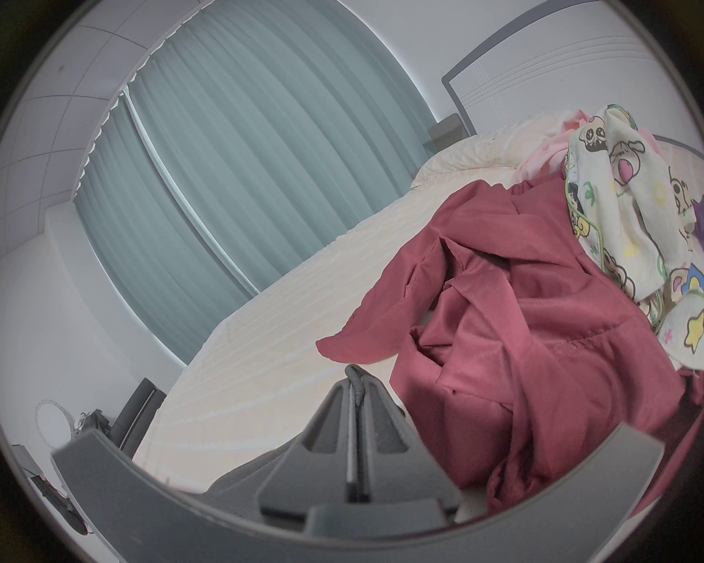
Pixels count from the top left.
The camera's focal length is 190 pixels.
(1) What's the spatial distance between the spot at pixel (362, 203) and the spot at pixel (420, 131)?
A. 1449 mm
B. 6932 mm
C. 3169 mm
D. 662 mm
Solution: D
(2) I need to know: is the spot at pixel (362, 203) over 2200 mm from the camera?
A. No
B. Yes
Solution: A
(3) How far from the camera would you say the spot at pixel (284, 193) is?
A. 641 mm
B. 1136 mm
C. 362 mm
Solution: B
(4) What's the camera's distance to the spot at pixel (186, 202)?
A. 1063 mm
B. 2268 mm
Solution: A
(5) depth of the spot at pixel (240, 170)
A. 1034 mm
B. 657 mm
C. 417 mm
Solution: A
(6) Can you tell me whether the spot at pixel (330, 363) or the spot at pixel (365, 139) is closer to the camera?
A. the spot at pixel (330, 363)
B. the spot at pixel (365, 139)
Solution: A
